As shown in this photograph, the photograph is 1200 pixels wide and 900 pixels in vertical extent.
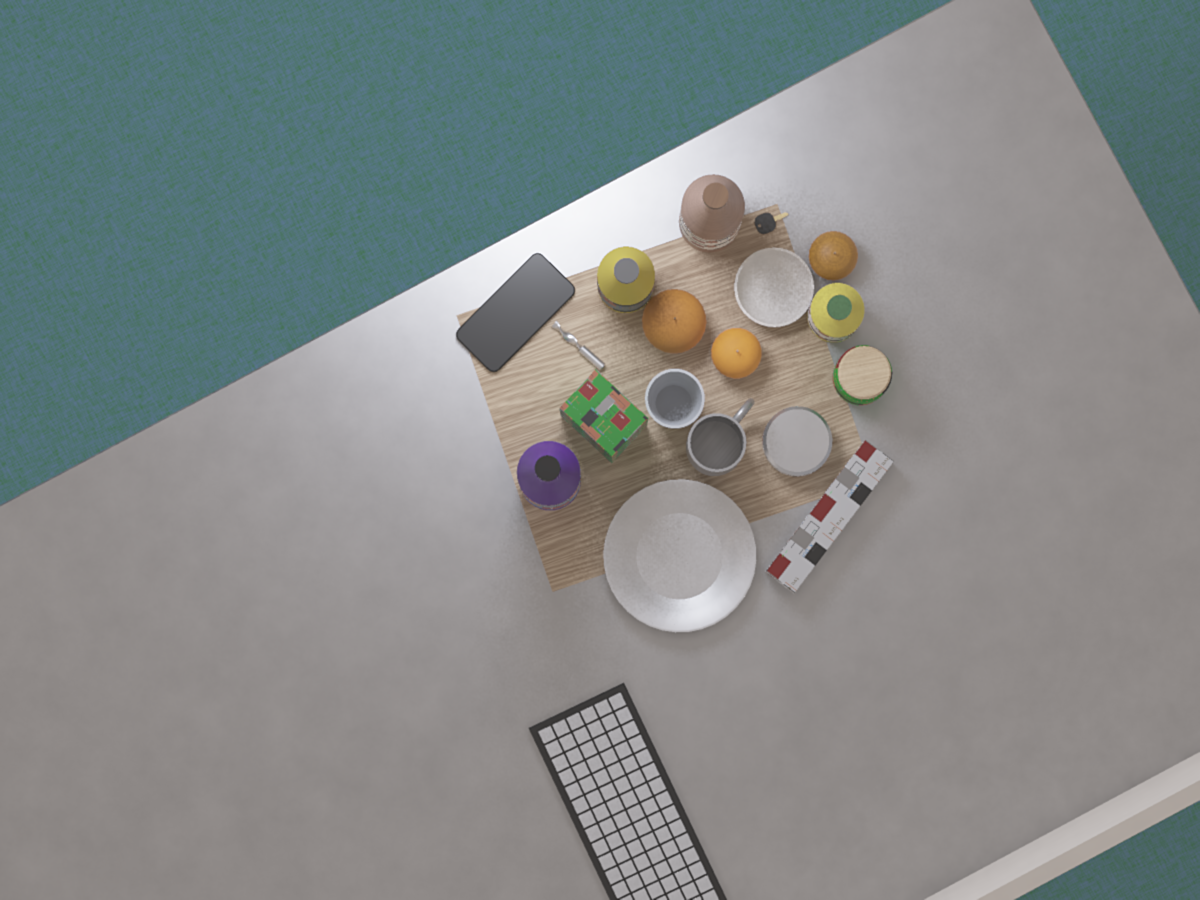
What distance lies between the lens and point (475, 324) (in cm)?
547.9

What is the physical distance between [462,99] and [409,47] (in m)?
0.105

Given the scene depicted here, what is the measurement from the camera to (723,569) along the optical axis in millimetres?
5466

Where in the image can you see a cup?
(674, 398)

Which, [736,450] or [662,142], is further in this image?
[662,142]

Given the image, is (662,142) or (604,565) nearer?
(604,565)

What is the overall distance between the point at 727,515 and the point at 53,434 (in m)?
1.234

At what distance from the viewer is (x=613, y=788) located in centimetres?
544.1

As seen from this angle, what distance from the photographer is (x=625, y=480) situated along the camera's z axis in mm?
5478

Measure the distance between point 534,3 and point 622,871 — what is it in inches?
56.77

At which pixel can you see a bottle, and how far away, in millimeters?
(549, 475), 5177 millimeters

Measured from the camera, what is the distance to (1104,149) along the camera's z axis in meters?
5.500

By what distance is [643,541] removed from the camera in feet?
17.945

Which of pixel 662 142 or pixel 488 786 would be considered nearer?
pixel 488 786

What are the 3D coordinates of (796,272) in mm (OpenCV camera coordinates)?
(242, -219, 5481)

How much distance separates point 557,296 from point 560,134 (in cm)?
85.0

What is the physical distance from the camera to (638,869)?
5.436 meters

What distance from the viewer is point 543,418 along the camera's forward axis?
5482 mm

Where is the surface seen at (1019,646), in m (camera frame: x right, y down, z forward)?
(0.516, 0.242, 5.467)
